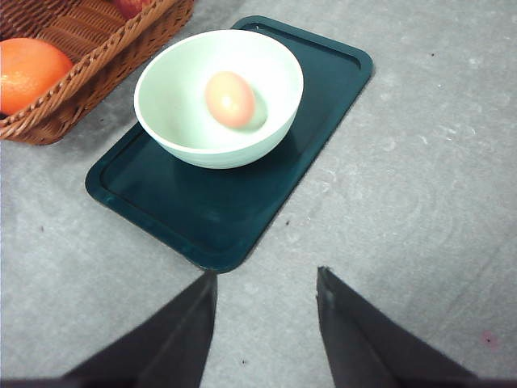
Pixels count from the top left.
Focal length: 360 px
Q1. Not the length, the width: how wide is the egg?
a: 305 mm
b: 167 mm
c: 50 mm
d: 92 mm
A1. c

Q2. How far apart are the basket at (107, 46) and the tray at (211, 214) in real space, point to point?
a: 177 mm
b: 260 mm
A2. a

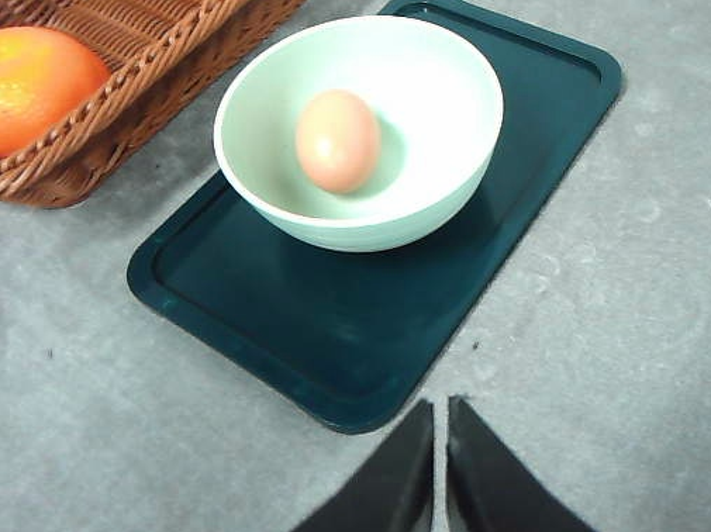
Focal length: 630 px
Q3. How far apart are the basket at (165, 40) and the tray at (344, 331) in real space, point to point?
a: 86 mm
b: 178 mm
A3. b

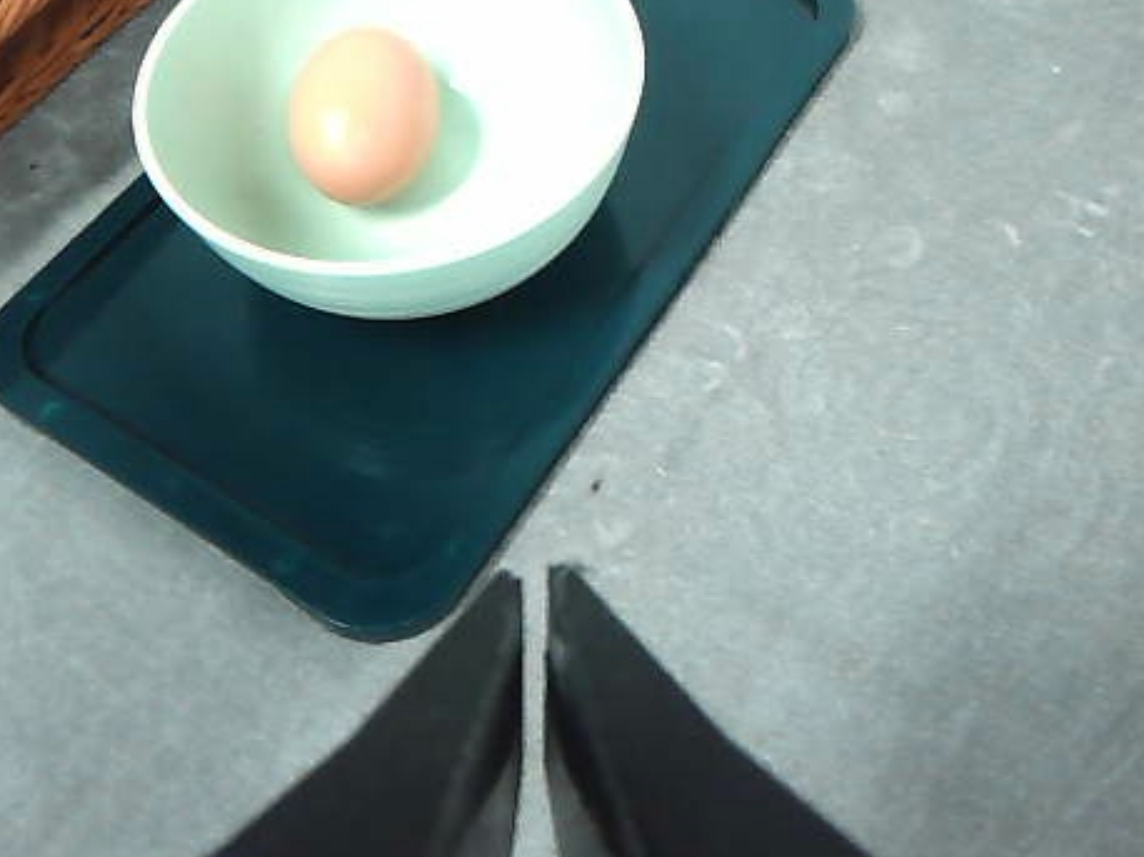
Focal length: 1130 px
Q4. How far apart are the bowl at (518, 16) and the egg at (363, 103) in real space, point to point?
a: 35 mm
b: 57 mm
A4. b

